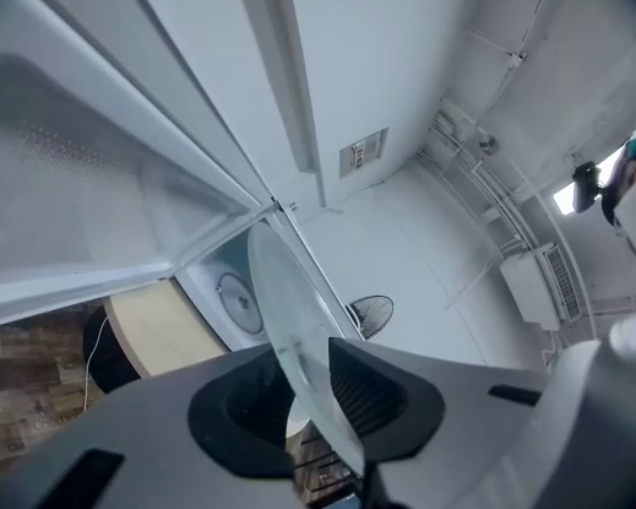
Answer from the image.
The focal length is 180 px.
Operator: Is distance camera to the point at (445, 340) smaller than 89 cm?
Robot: No
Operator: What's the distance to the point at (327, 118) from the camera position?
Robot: 103.7 cm
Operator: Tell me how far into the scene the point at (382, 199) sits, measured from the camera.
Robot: 218.1 cm
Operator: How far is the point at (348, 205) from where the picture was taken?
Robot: 218.9 cm
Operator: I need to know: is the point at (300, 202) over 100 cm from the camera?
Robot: Yes
